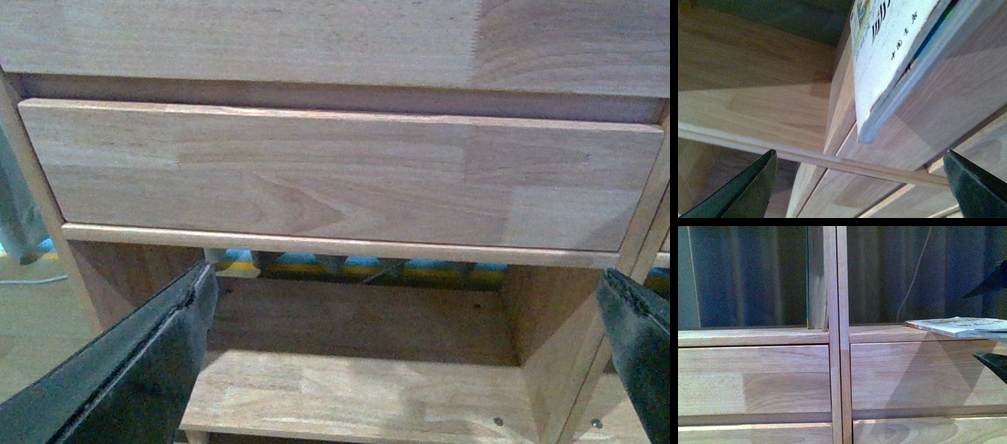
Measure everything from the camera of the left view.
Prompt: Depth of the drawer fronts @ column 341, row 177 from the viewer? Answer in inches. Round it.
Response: 17 inches.

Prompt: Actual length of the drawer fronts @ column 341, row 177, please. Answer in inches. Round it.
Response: 21 inches.

